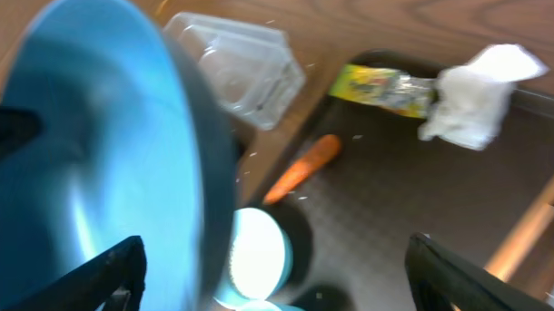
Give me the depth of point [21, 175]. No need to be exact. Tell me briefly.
Depth: 8 in.
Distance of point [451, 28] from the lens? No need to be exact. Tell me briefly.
Point [451, 28] sits about 15 in away.
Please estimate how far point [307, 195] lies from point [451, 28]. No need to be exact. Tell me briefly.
Approximately 12 in.
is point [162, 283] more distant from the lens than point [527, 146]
no
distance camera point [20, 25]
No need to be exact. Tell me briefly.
Roughly 26 in from the viewpoint.
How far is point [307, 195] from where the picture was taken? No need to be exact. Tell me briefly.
Estimated at 16 in.
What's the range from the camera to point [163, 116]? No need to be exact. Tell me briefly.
Roughly 6 in.
